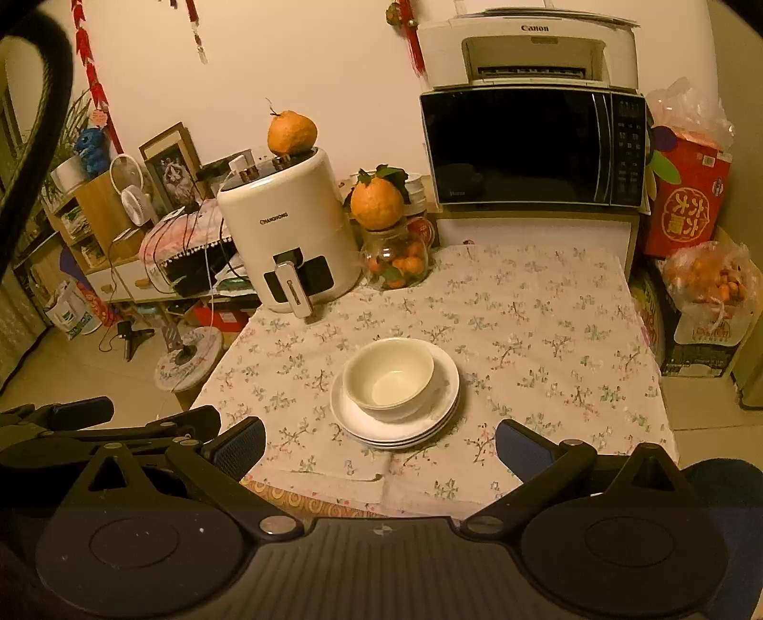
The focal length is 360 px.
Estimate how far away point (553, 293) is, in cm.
61.2
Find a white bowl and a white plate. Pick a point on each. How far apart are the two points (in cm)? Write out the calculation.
White bowl: pixel (390, 371), depth ≈ 49.4 cm
White plate: pixel (361, 425), depth ≈ 45.6 cm
Offset in the image plane ≈ 7.8 cm
Depth offset = 49.4 - 45.6 = 3.8 cm
Straight-line distance = √(offset in the image plane² + depth offset²) = √(7.8² + 3.8²) = 8.7 cm
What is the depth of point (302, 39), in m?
0.755
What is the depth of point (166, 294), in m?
1.233
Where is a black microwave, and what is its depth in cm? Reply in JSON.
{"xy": [536, 145], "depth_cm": 55.4}
